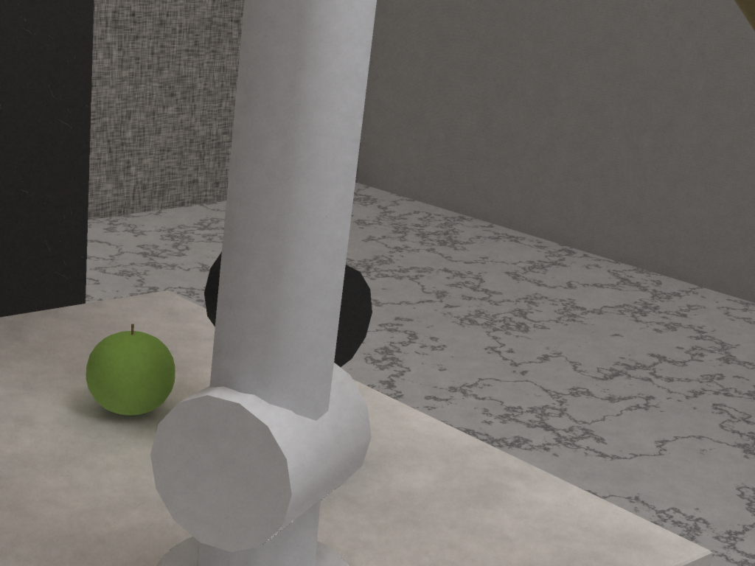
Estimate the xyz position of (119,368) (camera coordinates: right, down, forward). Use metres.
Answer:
(-0.236, 0.078, 1.288)

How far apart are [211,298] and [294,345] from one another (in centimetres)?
33.0

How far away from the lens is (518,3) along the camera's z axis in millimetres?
5047

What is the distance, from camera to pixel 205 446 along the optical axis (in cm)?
91.5

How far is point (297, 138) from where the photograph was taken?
0.859 metres

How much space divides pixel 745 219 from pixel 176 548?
379.0 cm

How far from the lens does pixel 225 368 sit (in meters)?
0.918

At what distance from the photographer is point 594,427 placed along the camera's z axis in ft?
11.187

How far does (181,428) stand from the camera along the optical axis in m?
0.920

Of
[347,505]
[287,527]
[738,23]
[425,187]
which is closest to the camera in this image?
[287,527]

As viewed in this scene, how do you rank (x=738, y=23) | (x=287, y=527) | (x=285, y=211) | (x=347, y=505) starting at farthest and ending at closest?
(x=738, y=23), (x=347, y=505), (x=287, y=527), (x=285, y=211)

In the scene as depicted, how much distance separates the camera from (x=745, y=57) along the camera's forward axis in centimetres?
445.8

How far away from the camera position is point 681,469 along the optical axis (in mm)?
3205

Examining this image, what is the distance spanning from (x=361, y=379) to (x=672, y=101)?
1.704 metres

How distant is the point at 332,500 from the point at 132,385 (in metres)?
0.228

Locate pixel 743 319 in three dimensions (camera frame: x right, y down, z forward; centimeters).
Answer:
(113.4, 11.3, 437.7)

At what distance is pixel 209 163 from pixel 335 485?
427.7 cm

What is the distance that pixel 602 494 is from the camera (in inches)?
119.73

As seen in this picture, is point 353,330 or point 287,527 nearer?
point 287,527

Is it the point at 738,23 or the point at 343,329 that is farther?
the point at 738,23

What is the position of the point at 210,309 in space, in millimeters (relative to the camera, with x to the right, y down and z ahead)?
(-145, 23, 1227)

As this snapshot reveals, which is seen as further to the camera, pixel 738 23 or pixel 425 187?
pixel 425 187

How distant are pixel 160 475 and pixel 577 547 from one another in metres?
0.381
